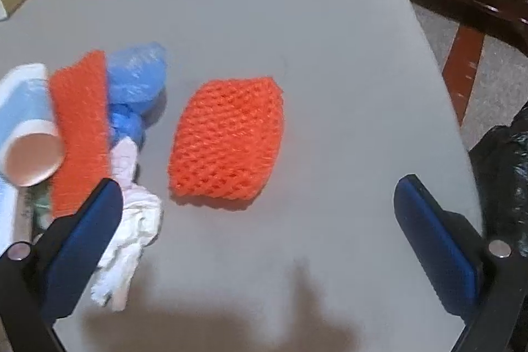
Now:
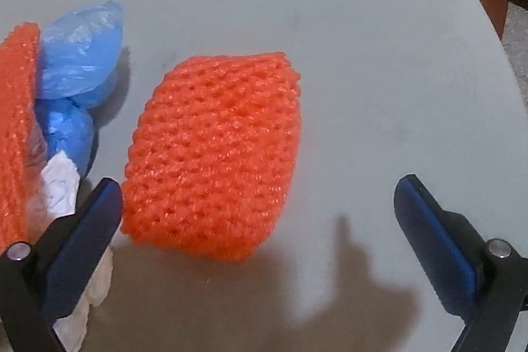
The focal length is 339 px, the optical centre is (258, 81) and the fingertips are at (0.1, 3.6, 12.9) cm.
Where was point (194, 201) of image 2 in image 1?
[218, 161]
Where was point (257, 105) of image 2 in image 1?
[256, 106]
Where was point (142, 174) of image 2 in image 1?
[185, 147]
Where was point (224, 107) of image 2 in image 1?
[235, 108]
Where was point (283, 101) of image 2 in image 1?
[272, 105]
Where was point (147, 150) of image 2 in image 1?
[187, 134]
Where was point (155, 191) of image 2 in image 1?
[194, 157]
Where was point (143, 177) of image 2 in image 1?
[185, 149]
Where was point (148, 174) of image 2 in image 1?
[189, 147]
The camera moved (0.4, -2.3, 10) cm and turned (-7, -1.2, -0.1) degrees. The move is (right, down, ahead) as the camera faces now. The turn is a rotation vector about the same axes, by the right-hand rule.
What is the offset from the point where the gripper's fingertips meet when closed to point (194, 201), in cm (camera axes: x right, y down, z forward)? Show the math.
In image 1: (218, 161)
Lens distortion: small
With the camera's turn undone = (218, 161) rotated by (7, 1.2, 0.1) degrees = (226, 118)
Disparity in y = 118 - 201 = -83 px
Pixels from centre = 118 - 81 = 37 px
Depth = (focal length × move down - pixels from centre × move ahead) / disparity = (339 × (-2.3) - 37 × 10) / (-83) = (-779.7 - 370) / (-83) = -1149.7 / (-83) = 13.9 cm
Right of the camera ≈ -2.8 cm
Down from the camera ≈ 5.2 cm
From the fingertips = (right, down, depth) - fingertips = (-2.8, 5.2, 13.9) - (0.1, 3.6, 12.9) = (-2.9, 1.6, 1.0) cm
Between the fingers? maybe
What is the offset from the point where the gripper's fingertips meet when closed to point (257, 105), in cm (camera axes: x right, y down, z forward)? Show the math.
In image 1: (256, 106)
Lens distortion: small
With the camera's turn undone = (256, 106) rotated by (7, 1.2, 0.1) degrees = (263, 65)
Disparity in y = 65 - 105 = -40 px
Pixels from centre = 65 - 81 = -16 px
Depth = (focal length × move down - pixels from centre × move ahead) / disparity = (339 × (-2.3) - (-16) × 10) / (-40) = (-779.7 - (-160)) / (-40) = -619.7 / (-40) = 15.5 cm
Right of the camera = (x - centre x) × depth / focal length = (257 - 258) × 15.5 / 339 = 0.0 cm
Down from the camera = (y - centre y) × depth / focal length = (105 - 81) × 15.5 / 339 = 1.1 cm
From the fingertips = (right, down, depth) - fingertips = (0.0, 1.1, 15.5) - (0.1, 3.6, 12.9) = (-0.1, -2.5, 2.6) cm
Between the fingers? no
